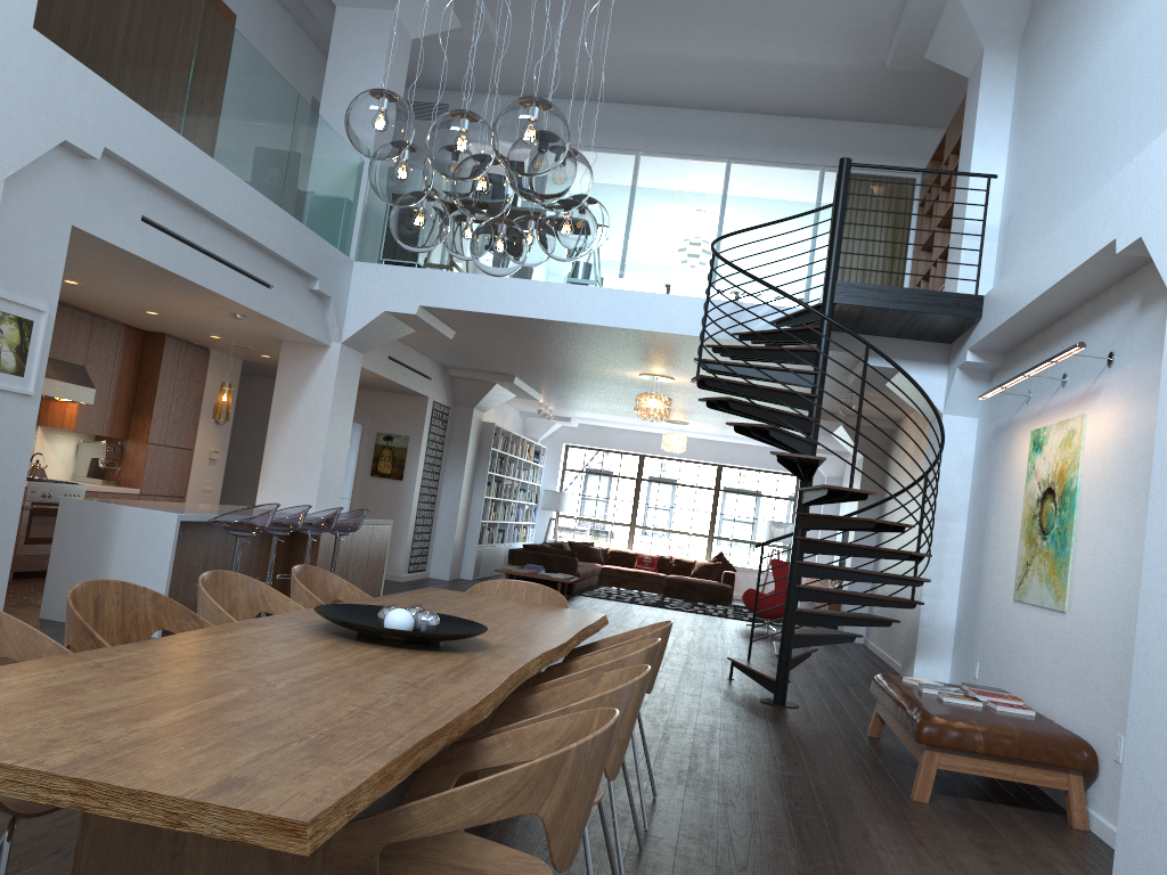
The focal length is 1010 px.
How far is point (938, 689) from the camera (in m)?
6.236
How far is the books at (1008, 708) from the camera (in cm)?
591.9
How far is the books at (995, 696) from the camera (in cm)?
624.6
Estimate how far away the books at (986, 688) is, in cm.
655.8
